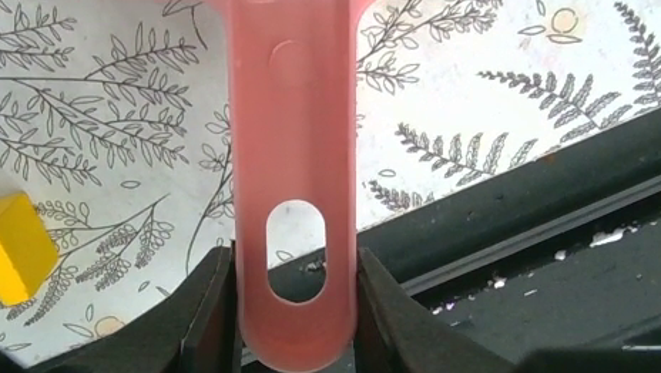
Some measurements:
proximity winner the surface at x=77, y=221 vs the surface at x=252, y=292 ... surface at x=252, y=292
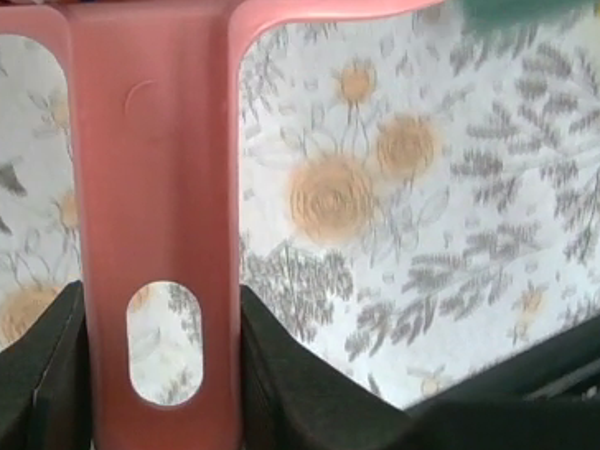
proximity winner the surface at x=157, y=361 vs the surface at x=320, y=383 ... surface at x=320, y=383
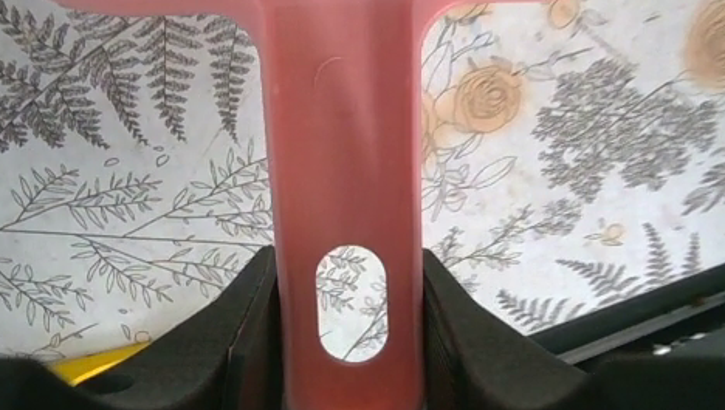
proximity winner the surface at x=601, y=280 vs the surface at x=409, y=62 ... surface at x=409, y=62
